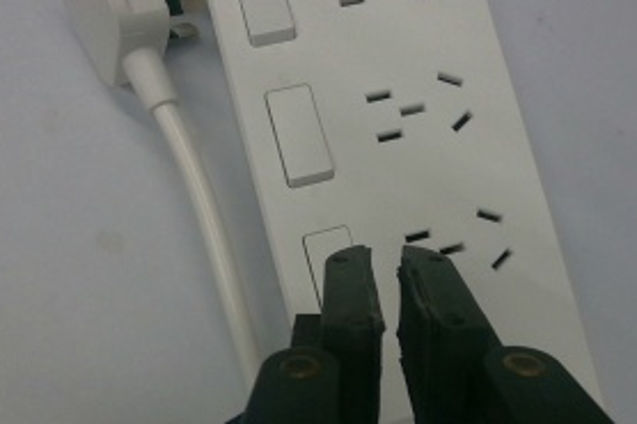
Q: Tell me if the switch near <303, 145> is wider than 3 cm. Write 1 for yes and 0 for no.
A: 0
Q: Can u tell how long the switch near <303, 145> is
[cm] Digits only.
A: 2.9
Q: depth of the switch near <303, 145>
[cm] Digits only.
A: 14.5
